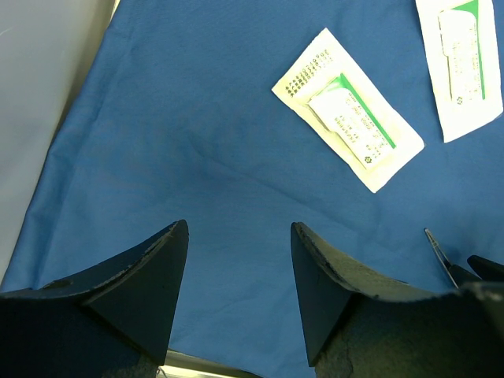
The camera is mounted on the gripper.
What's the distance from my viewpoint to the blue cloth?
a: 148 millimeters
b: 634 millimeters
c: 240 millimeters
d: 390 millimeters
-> c
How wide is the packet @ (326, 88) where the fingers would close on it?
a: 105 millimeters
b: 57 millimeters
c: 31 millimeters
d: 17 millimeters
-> b
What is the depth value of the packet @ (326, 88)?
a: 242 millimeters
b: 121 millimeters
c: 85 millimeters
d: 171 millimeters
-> a
